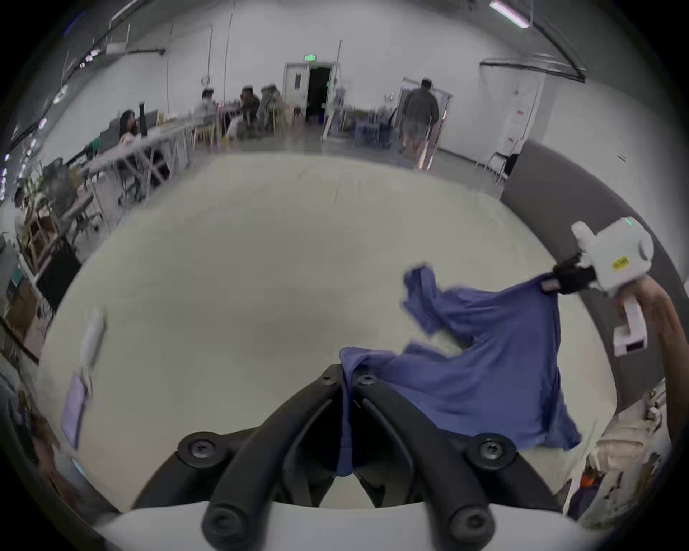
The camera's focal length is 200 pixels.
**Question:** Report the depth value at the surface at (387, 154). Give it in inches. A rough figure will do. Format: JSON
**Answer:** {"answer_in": 139}

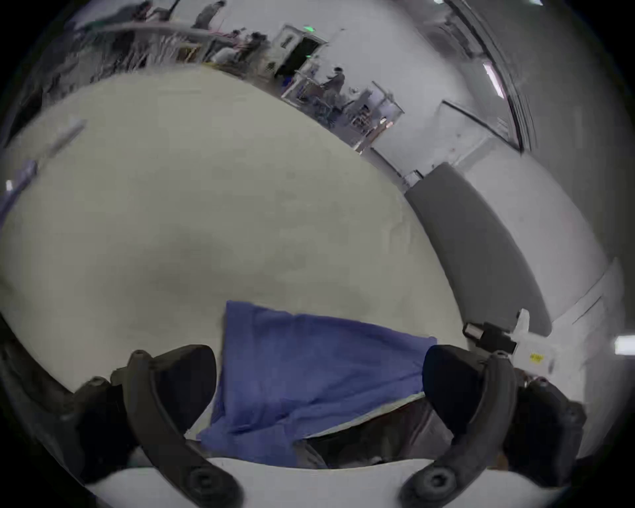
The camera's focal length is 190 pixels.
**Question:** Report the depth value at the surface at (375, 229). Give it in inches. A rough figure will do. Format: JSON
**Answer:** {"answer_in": 25}

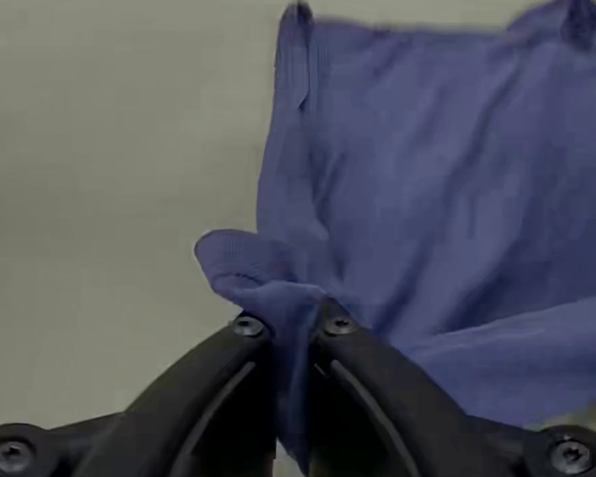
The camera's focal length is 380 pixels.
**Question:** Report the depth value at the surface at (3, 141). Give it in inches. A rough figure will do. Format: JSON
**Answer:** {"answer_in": 10}

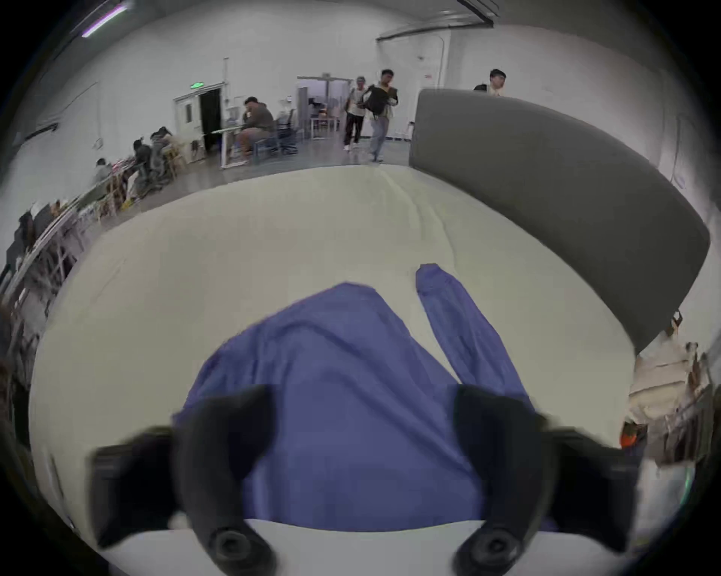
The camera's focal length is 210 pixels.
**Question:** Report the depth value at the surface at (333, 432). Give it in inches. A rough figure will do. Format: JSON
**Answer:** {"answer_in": 8}

